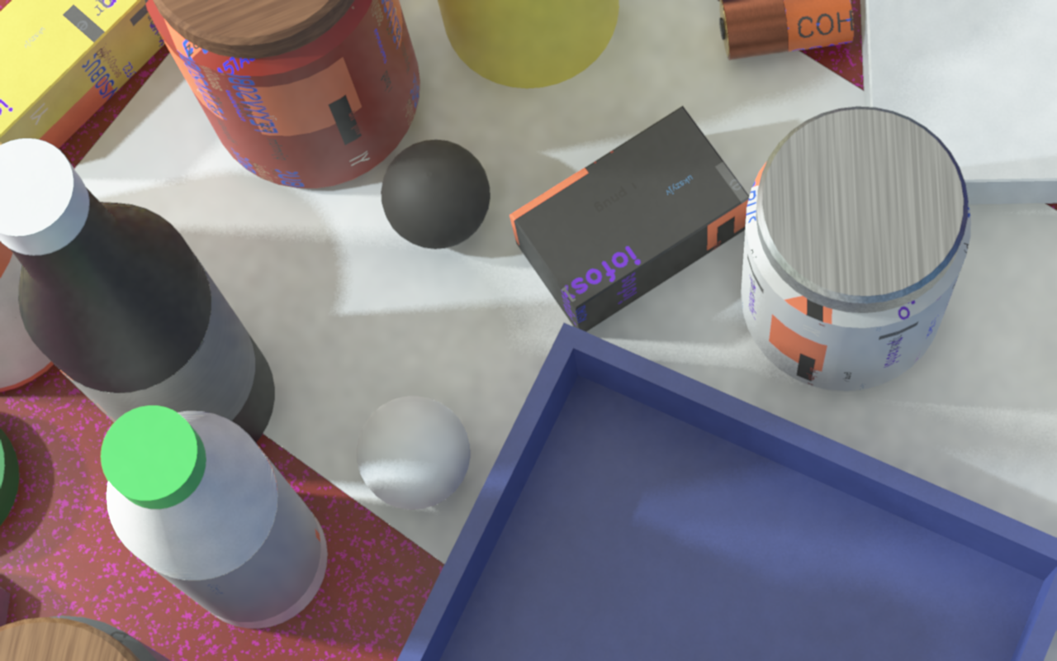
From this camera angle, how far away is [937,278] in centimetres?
71.8

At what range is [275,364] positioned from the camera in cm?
83.2

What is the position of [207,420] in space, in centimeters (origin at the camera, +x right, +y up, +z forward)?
(-10.5, -3.0, 69.1)

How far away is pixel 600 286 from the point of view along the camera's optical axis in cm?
79.5

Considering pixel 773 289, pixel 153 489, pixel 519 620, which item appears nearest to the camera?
pixel 153 489

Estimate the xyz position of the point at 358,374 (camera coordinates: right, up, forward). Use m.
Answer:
(-0.067, -0.017, 0.828)

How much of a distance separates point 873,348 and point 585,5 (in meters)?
0.174

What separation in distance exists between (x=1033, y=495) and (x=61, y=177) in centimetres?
38.9

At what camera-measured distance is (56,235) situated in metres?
0.614

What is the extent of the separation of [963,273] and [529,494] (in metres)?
0.190

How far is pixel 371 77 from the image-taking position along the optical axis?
78.2cm

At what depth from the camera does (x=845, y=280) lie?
0.712 meters

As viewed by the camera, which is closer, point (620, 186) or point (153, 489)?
point (153, 489)

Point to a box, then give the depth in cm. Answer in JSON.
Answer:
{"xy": [631, 220], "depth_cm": 80.2}

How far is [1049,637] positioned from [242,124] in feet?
1.139

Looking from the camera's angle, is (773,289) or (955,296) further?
(955,296)

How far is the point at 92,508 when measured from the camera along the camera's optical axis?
821 millimetres

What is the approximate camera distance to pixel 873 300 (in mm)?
711

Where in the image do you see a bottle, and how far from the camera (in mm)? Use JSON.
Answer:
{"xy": [212, 515], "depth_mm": 674}
